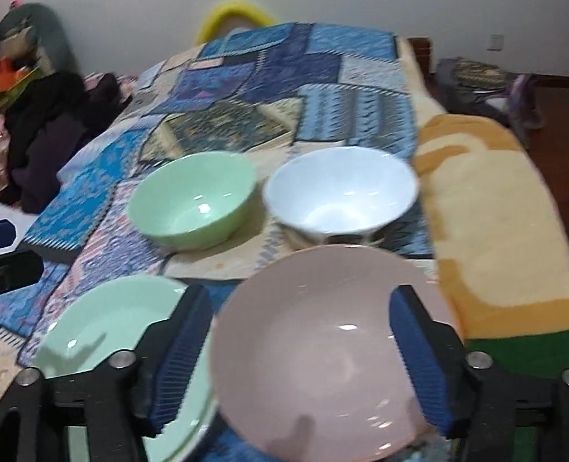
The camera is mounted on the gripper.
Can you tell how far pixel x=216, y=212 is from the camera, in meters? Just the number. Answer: 0.384
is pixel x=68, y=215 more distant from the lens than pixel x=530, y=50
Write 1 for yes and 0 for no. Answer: 0
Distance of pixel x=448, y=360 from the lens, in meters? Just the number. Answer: 0.075
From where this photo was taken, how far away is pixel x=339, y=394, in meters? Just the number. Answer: 0.219
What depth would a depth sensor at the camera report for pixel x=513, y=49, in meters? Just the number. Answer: 1.288
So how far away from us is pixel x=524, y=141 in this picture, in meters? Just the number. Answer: 1.130
